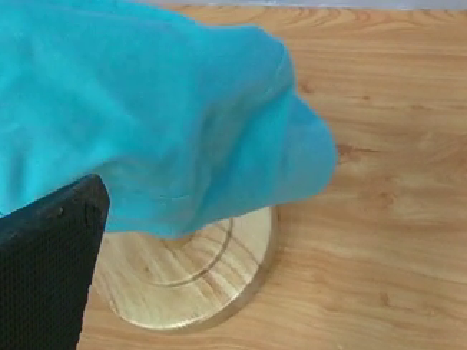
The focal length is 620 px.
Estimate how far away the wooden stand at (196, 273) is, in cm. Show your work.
True size ≈ 13.4 cm
Opposite edges: (100, 290), (268, 262)
Apparent size = √((268 − 100)² + (290 − 262)²) = 170 px
Distance = focal length × true size ÷ apparent size = 620 × 13.4 ÷ 170 = 48.9 cm
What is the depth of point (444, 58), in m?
0.531
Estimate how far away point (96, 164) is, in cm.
21.2
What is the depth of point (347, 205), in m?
0.485
